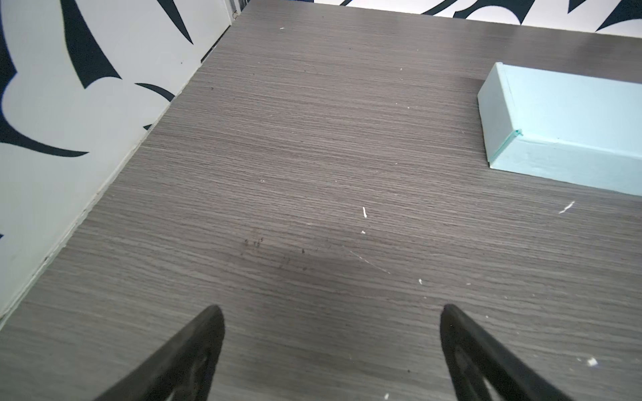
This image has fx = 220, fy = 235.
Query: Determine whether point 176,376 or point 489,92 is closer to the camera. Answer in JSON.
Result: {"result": "point 176,376"}
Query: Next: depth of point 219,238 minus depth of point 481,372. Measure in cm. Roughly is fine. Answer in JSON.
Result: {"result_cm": 12}
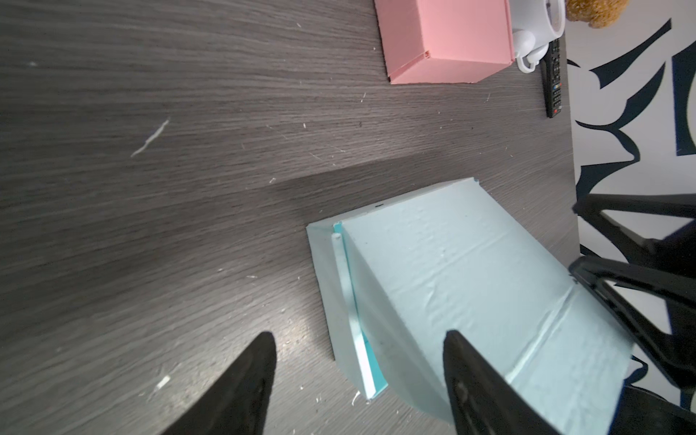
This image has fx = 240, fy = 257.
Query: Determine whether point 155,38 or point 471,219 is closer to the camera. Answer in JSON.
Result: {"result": "point 155,38"}
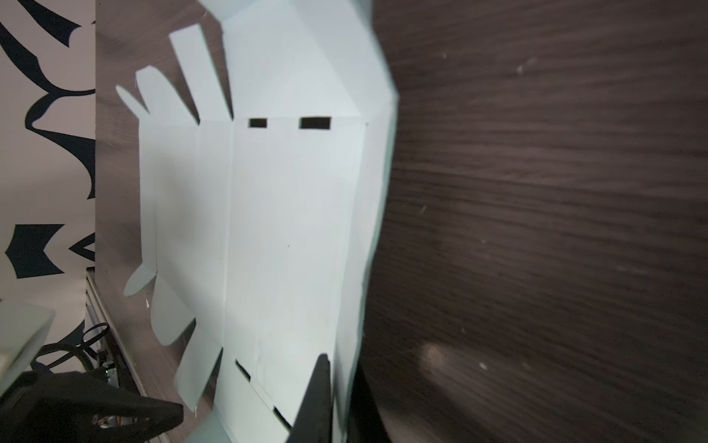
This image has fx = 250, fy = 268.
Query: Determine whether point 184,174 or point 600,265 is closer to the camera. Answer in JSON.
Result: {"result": "point 600,265"}
